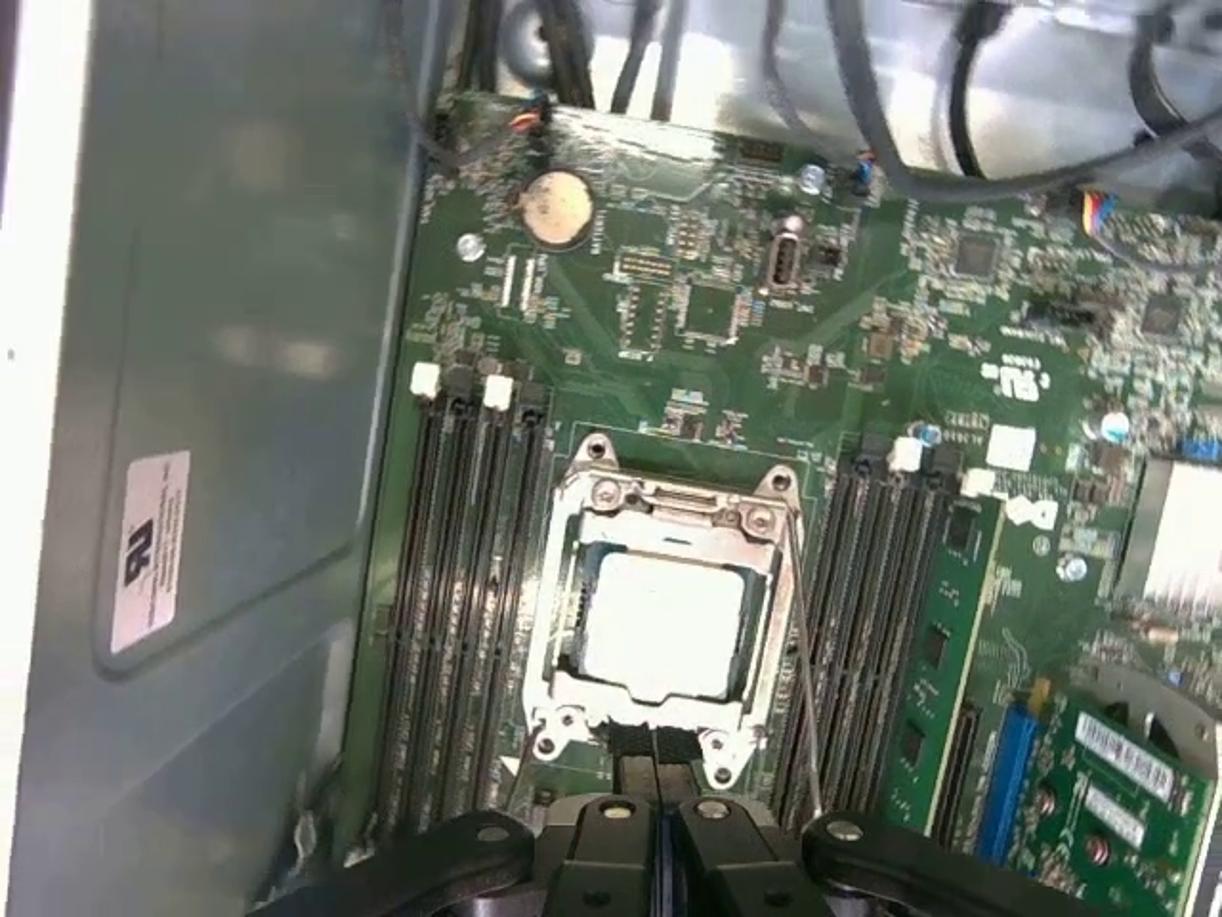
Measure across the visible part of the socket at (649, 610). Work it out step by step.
Real size ≈ 7.7 cm
Endpoints: (538, 591), (787, 634)
Size in pixels = sqrt((787 - 538)^2 + (634 - 591)^2) = 253 px
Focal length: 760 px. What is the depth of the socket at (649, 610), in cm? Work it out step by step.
Depth = focal length * real size / size in pixels = 760 * 7.7 / 253 = 23.1 cm
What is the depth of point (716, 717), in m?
0.230
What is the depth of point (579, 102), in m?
0.228
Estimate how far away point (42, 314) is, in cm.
7.8
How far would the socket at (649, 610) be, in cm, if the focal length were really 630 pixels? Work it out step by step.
Depth = focal length * real size / size in pixels = 630 * 7.7 / 253 = 19.2 cm
